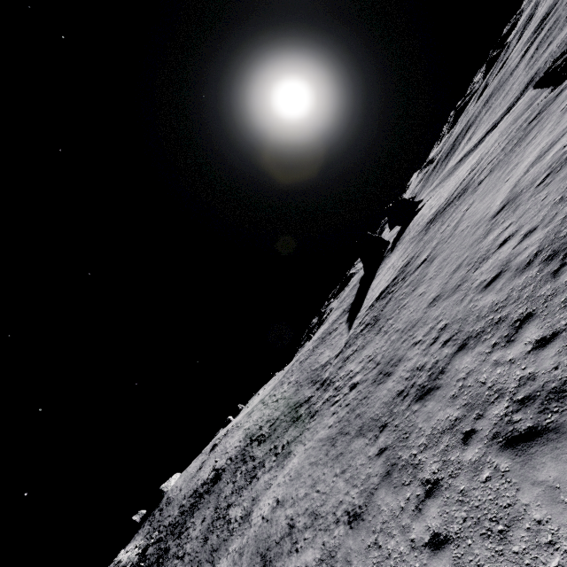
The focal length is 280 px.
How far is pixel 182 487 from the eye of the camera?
50.4m

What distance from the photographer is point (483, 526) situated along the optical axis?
171 inches

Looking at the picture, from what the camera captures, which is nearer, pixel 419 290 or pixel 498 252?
pixel 498 252

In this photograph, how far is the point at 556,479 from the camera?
148 inches

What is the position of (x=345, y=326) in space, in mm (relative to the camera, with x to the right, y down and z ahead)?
(7862, 5409, 35688)

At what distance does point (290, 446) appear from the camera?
846 inches

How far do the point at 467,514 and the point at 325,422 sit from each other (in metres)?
13.1

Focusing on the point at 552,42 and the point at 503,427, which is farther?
the point at 552,42

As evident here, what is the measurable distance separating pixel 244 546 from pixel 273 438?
12.8 metres

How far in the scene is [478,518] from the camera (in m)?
4.48

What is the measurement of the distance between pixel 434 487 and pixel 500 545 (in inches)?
77.5

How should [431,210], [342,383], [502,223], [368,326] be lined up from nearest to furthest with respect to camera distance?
1. [502,223]
2. [342,383]
3. [368,326]
4. [431,210]

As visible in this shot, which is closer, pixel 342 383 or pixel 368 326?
pixel 342 383

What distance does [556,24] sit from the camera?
77.4m

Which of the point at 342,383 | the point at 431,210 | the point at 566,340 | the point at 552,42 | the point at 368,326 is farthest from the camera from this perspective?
the point at 552,42

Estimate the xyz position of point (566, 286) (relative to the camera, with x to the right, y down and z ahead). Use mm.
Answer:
(5737, 63, 5746)

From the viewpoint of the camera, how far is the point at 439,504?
5422 mm

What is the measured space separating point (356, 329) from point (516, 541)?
2433cm

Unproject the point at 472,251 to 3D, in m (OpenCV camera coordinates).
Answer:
(8.28, -1.42, 12.41)

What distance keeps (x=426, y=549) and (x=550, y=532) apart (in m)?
2.45

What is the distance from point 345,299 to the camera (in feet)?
196

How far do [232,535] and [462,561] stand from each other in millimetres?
21597

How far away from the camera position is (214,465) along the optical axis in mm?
44656
